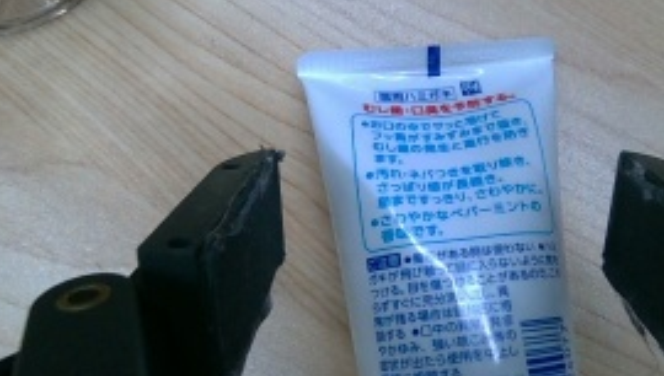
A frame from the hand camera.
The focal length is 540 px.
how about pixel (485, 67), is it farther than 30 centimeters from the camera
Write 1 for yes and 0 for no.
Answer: 0
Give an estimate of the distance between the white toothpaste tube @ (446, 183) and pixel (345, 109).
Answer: 2.9 centimeters
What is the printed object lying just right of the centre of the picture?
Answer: It is a white toothpaste tube with Japanese writing on it.
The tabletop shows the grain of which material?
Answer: Wood
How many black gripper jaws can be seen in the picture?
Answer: Two jaws
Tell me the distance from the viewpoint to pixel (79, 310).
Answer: 6.8 centimeters
